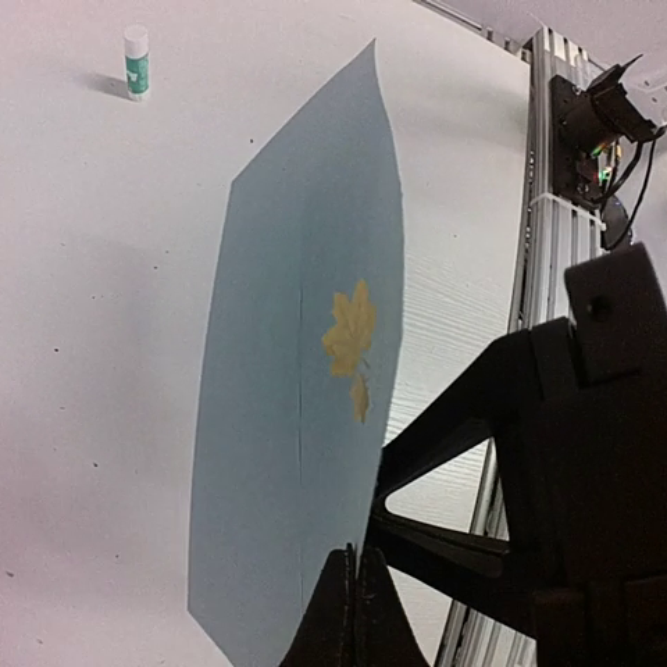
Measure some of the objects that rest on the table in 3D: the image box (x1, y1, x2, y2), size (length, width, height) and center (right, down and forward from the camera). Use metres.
1. white green glue stick: [124, 25, 149, 101], [0.021, 0.018, 0.080], [-0.169, -0.225, 0.337] m

